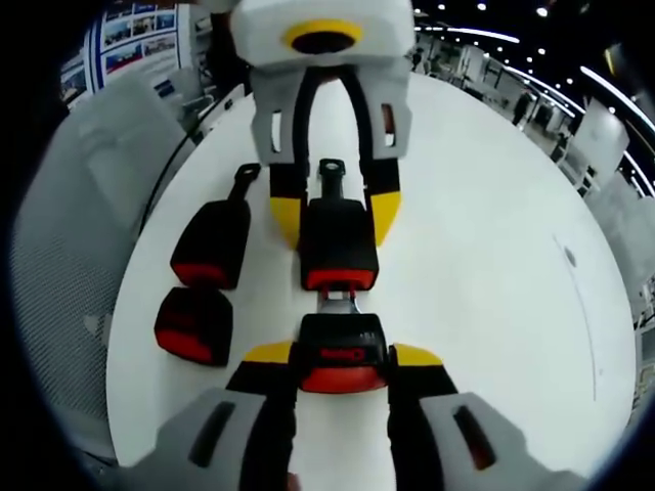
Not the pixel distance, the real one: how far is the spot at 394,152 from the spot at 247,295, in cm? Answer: approximately 14.1 centimetres
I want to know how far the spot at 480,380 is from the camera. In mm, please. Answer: approximately 115 millimetres
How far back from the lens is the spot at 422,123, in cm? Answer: approximately 36.7 centimetres
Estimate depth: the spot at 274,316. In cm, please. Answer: approximately 14.1 centimetres
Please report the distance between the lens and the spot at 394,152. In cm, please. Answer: approximately 12.2 centimetres
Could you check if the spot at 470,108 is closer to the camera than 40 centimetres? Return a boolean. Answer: false
